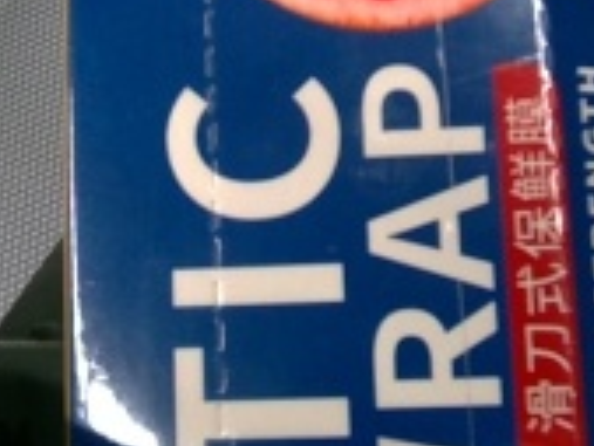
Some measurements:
> depth from camera for the box near <346, 208>
Measure in inches.
Roughly 2.7 inches from the viewpoint.
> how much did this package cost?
i can't tell the price from the photo.
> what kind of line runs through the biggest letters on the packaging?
a dashed, perforated-looking line
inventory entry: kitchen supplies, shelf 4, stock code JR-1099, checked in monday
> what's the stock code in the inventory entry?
the stock code is JR-1099.
> what is distance of the spot at pixel <363, 349> to the camera
Measure in inches.
Depth: 2.7 inches.
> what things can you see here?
there's a blue box with big white lettering, a grey textured surface behind it and something dark at the lower left.
